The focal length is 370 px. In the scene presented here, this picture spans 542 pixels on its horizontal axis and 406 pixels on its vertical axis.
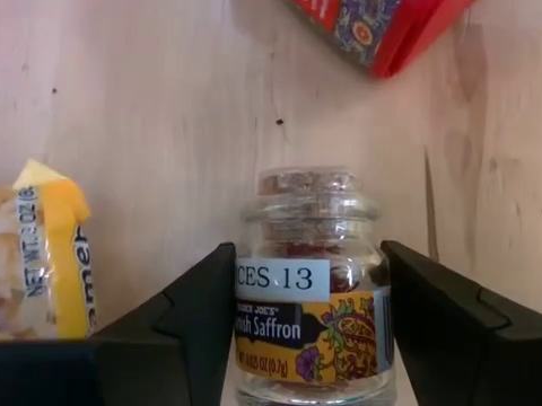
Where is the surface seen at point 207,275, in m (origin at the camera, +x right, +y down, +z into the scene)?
(-0.014, 0.016, 0.083)

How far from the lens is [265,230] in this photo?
0.086 metres

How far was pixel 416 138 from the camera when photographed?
0.102 metres

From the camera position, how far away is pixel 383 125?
10.2 cm

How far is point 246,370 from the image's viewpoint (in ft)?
0.270

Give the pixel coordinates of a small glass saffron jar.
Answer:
(311, 303)

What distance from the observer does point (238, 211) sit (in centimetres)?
10.2

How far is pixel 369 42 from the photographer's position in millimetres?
97

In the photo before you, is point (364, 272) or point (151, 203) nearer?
point (364, 272)

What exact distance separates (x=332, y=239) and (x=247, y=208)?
0.077 ft

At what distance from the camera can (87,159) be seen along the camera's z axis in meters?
0.105

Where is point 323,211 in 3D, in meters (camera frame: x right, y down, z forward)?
(0.012, 0.002, 0.083)

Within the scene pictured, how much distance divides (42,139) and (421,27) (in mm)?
106

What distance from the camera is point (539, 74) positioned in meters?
0.102

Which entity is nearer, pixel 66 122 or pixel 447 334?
pixel 447 334

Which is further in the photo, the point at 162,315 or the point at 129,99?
the point at 129,99

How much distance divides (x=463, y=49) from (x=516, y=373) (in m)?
0.087

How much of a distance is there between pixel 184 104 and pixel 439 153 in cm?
7.3
